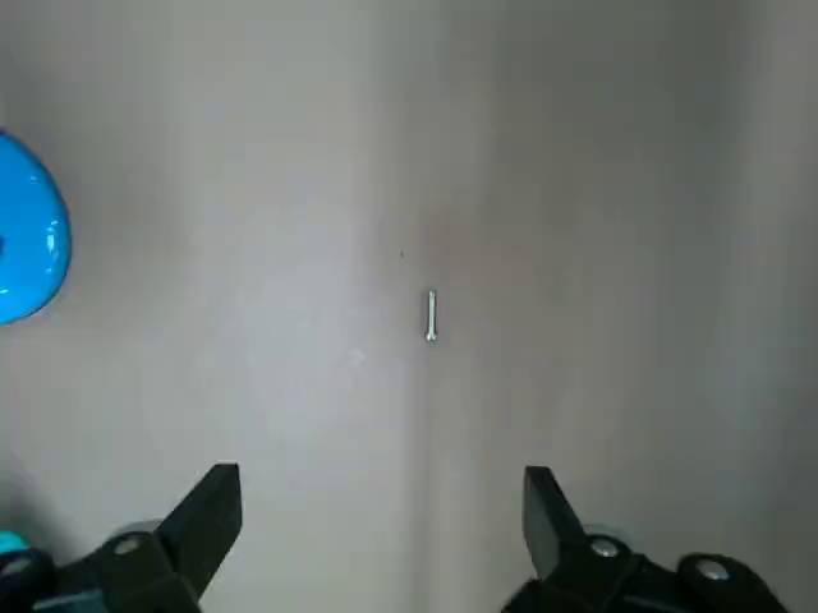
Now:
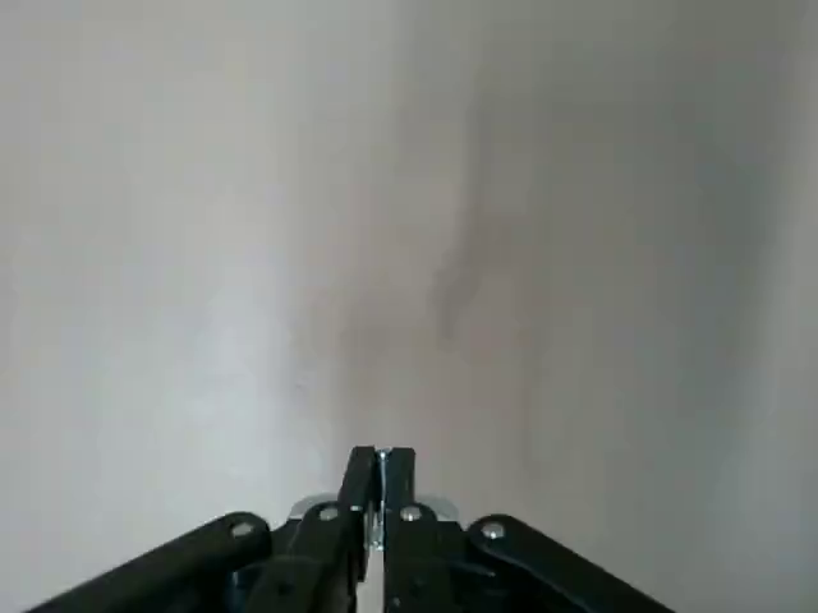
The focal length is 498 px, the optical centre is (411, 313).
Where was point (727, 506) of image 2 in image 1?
[722, 331]
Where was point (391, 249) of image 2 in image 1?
[474, 149]
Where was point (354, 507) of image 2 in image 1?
on the gripper
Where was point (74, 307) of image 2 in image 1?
[247, 204]
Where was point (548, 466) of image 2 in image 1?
[590, 306]
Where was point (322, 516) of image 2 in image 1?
on the gripper
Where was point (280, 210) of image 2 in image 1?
[393, 124]
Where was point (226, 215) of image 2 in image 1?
[354, 130]
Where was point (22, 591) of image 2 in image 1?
[220, 412]
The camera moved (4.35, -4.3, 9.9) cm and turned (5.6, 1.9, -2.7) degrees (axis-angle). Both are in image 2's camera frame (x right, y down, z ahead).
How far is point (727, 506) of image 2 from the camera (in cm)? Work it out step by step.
In image 1: (722, 331)
Lens distortion: small
Corrected for the turn = (722, 331) rotated by (-5.6, -1.9, 2.7) degrees = (700, 393)
Shift in y = 393 - 506 = -113 px
Pixels from centre = 393 - 313 = 80 px
Depth = (focal length * move down - pixels from centre * move ahead) / shift = (498 * (-4.3) - 80 * 9.9) / (-113) = (-2141.4 - 792) / (-113) = -2933.4 / (-113) = 26.0 cm
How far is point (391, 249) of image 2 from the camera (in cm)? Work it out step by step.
In image 1: (474, 149)
Lens distortion: small
Corrected for the turn = (474, 149) rotated by (-5.6, -1.9, 2.7) degrees = (462, 205)
Shift in x = 462 - 391 = 71 px
Pixels from centre = 462 - 411 = 51 px
Depth = (focal length * move right - pixels from centre * move ahead) / shift = (498 * 4.35 - 51 * 9.9) / 71 = (2166.3 - 504.9) / 71 = 1661.4 / 71 = 23.4 cm
